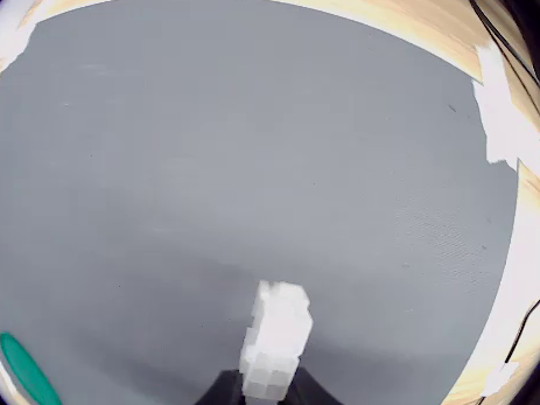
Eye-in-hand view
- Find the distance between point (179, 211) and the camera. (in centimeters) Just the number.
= 12.9
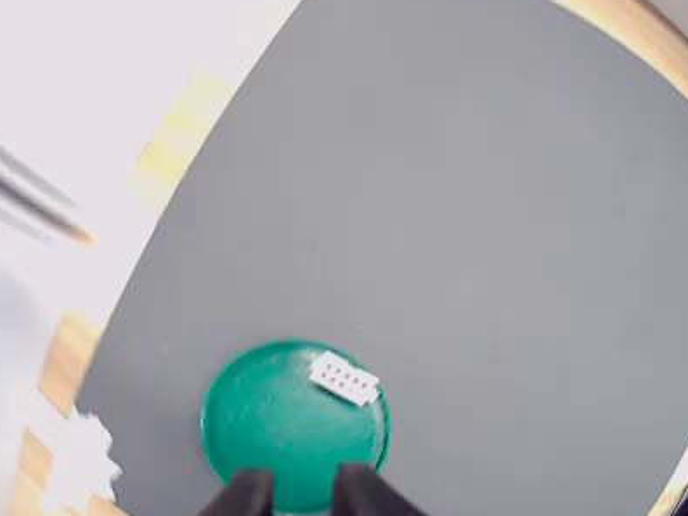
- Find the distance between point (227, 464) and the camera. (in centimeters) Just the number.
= 20.3
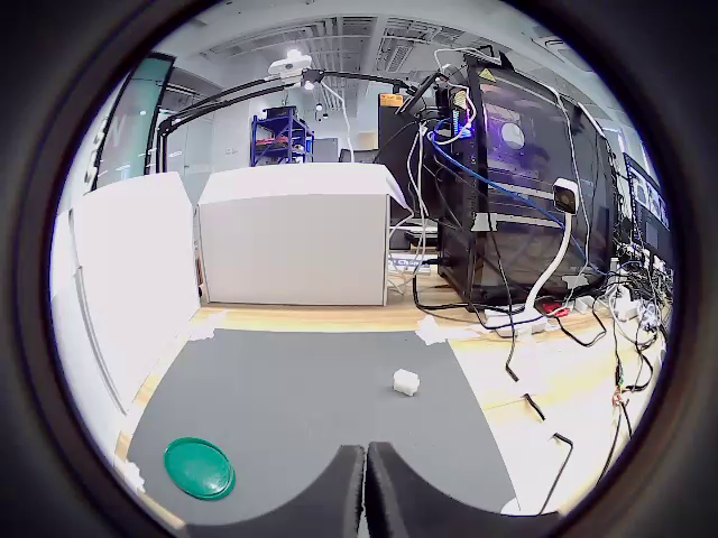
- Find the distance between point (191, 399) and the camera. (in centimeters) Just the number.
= 28.8
